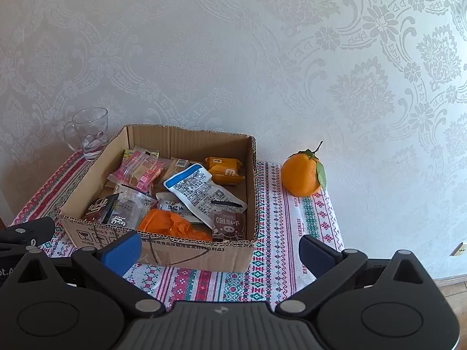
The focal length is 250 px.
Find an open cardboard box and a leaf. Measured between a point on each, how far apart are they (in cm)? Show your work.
Open cardboard box: at (176, 250), depth ~ 26.7 cm
Leaf: at (321, 174), depth ~ 41.5 cm
Difference in the image plane ~ 24.4 cm
Depth difference = 41.5 - 26.7 = 14.8 cm
Total distance = sqrt(difference in the image plane**2 + depth difference**2) = sqrt(24.4**2 + 14.8**2) = 28.5 cm
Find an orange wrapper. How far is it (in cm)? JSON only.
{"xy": [173, 223], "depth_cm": 31.7}
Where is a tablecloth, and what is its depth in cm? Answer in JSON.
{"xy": [279, 215], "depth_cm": 40.6}
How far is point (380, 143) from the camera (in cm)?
46.3
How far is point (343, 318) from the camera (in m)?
0.048
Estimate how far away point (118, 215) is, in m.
0.309
